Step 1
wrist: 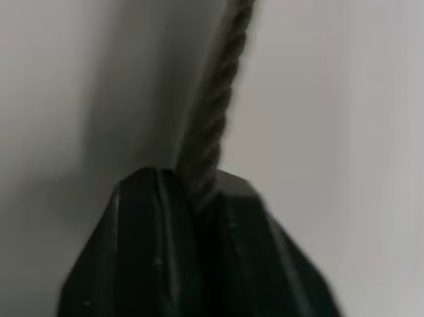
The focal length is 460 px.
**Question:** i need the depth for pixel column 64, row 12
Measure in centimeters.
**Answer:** 9.3

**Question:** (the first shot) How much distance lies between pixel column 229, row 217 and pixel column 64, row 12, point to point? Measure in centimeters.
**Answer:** 5.8

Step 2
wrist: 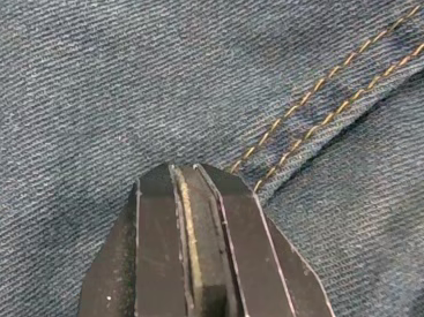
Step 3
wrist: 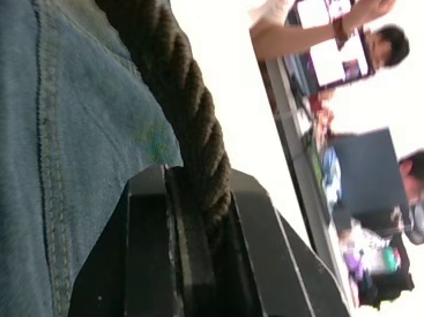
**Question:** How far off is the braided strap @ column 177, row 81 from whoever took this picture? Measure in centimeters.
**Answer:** 6.8

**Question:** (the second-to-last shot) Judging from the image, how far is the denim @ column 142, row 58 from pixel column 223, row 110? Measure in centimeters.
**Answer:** 2.1

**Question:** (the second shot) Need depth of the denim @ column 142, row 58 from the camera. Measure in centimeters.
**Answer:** 9.8

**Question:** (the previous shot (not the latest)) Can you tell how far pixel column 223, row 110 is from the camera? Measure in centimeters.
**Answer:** 9.9

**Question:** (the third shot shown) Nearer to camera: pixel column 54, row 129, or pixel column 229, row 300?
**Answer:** pixel column 229, row 300

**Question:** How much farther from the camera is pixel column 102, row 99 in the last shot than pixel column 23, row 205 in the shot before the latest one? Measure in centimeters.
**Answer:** 12.5

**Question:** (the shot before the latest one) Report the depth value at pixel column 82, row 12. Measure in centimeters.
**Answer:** 9.6

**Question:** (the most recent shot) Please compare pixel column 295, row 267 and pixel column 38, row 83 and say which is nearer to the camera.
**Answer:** pixel column 295, row 267

